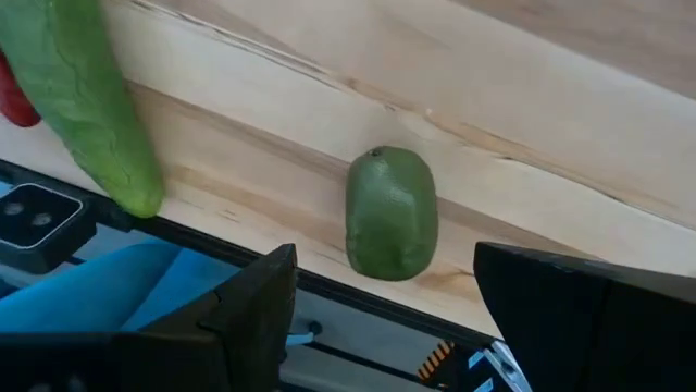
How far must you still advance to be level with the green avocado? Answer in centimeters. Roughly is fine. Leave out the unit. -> 4
